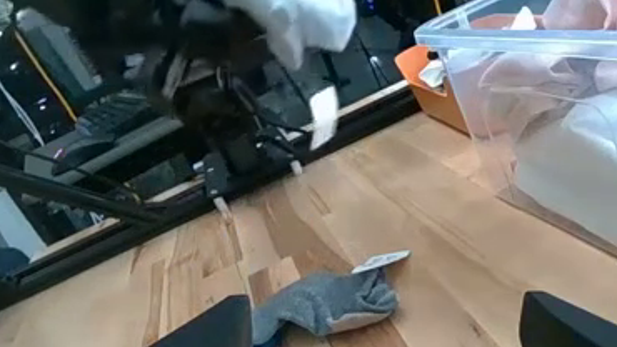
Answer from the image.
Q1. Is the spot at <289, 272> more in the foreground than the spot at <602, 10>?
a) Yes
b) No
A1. b

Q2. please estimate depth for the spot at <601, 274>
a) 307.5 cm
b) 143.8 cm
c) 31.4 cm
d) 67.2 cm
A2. c

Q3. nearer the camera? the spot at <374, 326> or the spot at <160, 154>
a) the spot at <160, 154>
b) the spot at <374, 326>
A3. b

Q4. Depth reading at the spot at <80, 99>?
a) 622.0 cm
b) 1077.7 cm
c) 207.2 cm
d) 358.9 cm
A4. d

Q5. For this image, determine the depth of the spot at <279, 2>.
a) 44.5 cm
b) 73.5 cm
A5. a

